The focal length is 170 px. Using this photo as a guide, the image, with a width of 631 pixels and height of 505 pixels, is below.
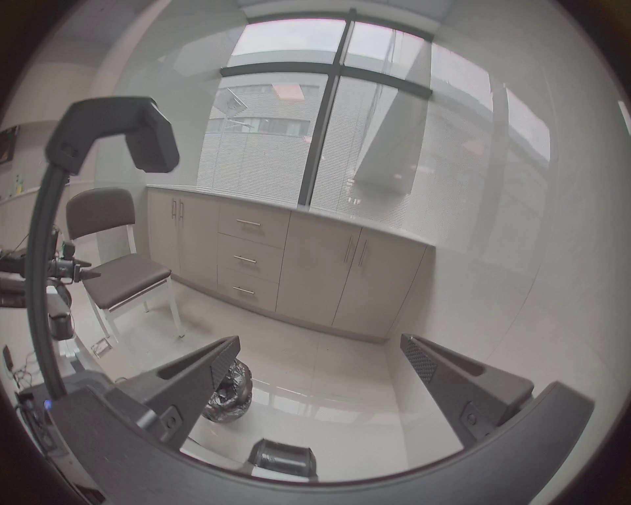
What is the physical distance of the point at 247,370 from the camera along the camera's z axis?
20.77 inches

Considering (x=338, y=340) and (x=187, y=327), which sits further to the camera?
(x=338, y=340)

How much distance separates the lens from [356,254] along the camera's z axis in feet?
2.822

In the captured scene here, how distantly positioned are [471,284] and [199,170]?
2.121m

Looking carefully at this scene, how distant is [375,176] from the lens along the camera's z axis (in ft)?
3.908

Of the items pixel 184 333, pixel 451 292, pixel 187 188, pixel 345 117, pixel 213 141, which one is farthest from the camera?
pixel 213 141

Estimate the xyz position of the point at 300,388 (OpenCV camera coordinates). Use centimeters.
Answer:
(-7.1, 67.1, 69.7)

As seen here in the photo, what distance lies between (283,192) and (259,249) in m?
0.602

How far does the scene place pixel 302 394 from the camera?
26.28 inches

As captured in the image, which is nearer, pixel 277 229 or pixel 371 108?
pixel 277 229

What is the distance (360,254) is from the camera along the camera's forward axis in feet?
2.814

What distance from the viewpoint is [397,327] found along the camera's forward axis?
0.947m

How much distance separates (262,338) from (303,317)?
11.44 inches

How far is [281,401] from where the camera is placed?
0.614 meters

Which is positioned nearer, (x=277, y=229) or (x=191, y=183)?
(x=277, y=229)

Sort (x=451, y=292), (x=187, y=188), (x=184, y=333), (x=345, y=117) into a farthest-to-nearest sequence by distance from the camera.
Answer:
(x=345, y=117) > (x=187, y=188) > (x=184, y=333) > (x=451, y=292)

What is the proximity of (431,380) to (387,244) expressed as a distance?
835 mm

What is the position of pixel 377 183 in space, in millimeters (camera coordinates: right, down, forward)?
(478, -529, 1207)

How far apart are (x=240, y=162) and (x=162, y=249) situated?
97.2 centimetres

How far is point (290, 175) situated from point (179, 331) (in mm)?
1310

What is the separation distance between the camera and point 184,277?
110.7 centimetres

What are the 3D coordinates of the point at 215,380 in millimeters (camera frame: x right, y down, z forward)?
(-47, 60, 61)

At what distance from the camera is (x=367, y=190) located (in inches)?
48.48
